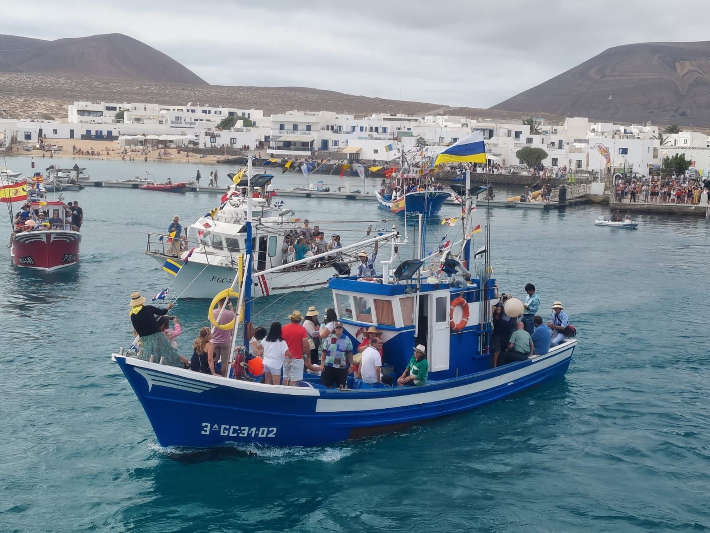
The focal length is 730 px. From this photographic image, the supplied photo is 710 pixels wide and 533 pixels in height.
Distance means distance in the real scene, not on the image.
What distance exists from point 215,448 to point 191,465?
1.68 ft

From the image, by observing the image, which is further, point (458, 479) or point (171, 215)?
point (171, 215)

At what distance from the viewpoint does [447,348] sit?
15.2 m

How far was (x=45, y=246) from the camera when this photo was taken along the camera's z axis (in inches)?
1144

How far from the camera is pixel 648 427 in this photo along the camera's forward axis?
52.3 feet

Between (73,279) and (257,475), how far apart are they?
1876cm

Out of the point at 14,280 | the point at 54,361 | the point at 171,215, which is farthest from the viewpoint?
the point at 171,215

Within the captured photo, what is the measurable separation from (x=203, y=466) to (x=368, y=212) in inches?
1870

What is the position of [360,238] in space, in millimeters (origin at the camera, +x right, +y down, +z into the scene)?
(325, -1624, 43031)

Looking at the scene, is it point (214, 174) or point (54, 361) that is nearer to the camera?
point (54, 361)

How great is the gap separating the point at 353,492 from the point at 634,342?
42.5 ft

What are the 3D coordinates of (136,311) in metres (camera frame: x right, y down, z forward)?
(-3.79, 0.77, 12.77)

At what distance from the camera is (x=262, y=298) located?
86.7ft

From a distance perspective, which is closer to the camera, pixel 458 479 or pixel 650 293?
pixel 458 479

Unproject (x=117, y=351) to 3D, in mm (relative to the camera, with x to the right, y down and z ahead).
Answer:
(-6325, 2254, 19594)

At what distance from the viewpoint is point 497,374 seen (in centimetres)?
1577

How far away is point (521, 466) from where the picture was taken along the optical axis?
45.7ft

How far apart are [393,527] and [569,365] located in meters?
9.90

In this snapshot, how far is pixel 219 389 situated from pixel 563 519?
613cm

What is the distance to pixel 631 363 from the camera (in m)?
20.4

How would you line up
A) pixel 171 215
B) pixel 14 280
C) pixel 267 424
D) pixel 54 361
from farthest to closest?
pixel 171 215 → pixel 14 280 → pixel 54 361 → pixel 267 424

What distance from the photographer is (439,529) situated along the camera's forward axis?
11711 millimetres

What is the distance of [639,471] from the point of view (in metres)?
13.9
